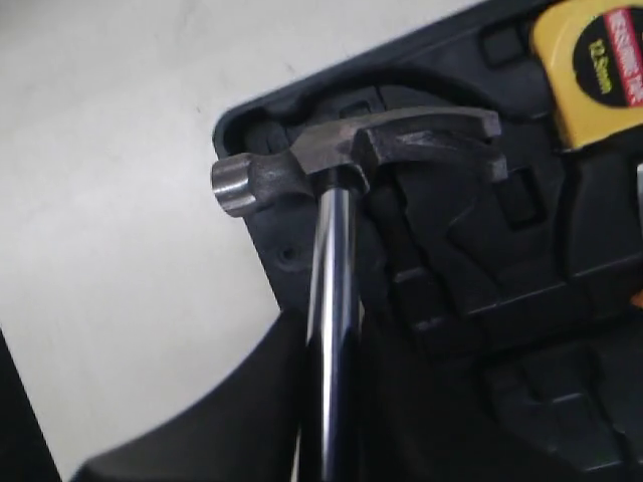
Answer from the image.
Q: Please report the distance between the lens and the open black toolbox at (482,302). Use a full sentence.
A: From where the picture was taken, the open black toolbox at (482,302) is about 227 mm away.
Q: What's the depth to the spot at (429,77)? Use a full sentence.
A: The camera's distance to the spot at (429,77) comes out to 215 mm.
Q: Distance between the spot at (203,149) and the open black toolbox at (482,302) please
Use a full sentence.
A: The vector from the spot at (203,149) to the open black toolbox at (482,302) has a length of 151 mm.
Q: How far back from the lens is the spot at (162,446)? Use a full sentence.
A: The spot at (162,446) lies at roughly 61 mm from the camera.
